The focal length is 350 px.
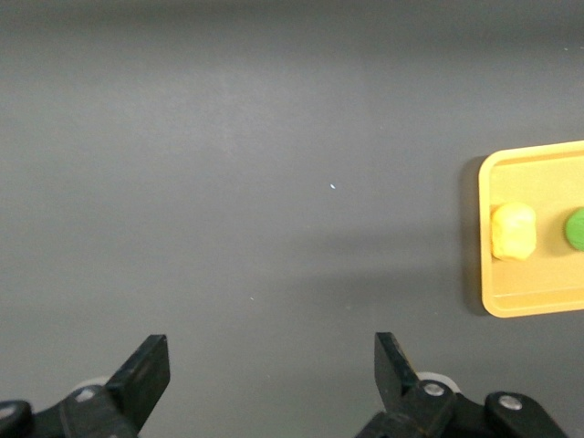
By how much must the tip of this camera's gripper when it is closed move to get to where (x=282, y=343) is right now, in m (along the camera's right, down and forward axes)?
(-0.011, 0.140, 0.429)

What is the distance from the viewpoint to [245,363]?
60.0 centimetres

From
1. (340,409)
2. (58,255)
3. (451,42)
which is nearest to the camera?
(451,42)

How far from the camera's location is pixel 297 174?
0.546m

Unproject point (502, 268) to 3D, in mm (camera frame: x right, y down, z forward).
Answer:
(334, 74, 565)

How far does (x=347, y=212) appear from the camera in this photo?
0.556 meters

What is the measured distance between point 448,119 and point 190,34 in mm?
403

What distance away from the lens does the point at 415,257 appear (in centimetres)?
56.7

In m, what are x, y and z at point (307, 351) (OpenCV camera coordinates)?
(0.021, 0.217, 0.596)

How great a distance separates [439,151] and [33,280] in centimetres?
68.5

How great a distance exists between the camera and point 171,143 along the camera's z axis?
21.26 inches

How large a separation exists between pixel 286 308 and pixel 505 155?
408 millimetres

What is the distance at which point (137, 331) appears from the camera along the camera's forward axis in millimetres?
592

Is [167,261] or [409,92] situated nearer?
[409,92]

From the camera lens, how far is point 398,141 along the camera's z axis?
537mm

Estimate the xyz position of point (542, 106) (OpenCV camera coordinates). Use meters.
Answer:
(0.372, -0.175, 0.526)

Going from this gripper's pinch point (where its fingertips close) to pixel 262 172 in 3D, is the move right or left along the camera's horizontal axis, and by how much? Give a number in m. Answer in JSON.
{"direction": "left", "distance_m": 0.040}

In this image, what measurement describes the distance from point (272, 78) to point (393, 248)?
1.054 ft

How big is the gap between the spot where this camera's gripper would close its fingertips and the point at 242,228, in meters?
0.407

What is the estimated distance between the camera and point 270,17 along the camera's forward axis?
0.510 m

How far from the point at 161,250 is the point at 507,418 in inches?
21.62

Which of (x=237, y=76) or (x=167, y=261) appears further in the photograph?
(x=167, y=261)

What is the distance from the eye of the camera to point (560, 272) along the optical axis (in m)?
0.567

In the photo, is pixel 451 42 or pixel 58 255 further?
pixel 58 255

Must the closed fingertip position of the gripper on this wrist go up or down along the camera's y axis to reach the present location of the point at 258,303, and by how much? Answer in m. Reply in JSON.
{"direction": "down", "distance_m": 0.070}

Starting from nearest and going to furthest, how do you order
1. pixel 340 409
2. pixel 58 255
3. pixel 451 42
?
pixel 451 42 < pixel 58 255 < pixel 340 409

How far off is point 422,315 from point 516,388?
217 mm
